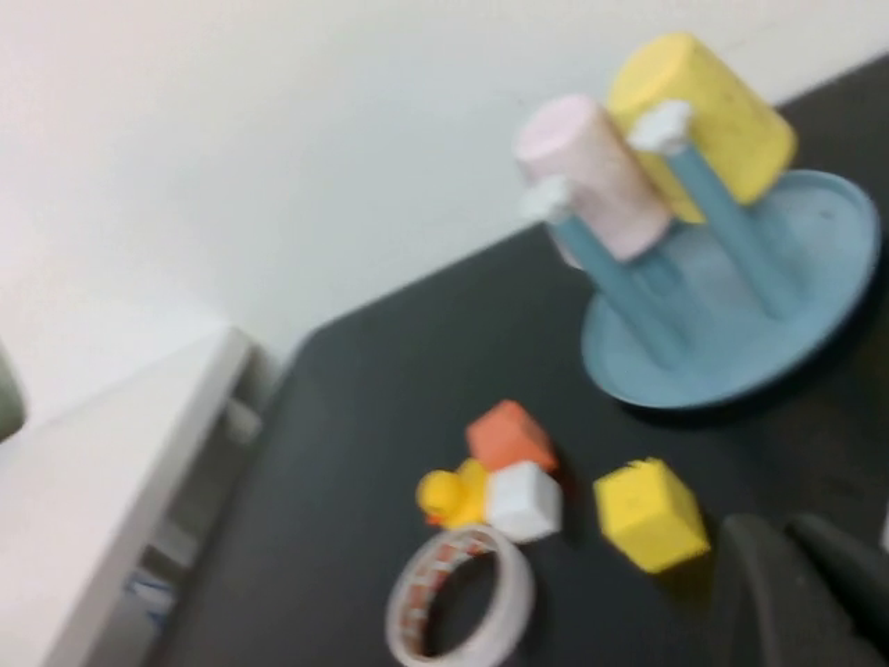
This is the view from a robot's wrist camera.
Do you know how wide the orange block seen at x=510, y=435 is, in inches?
2.1
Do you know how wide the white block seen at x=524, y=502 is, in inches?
1.7
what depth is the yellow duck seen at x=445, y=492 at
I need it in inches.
20.7
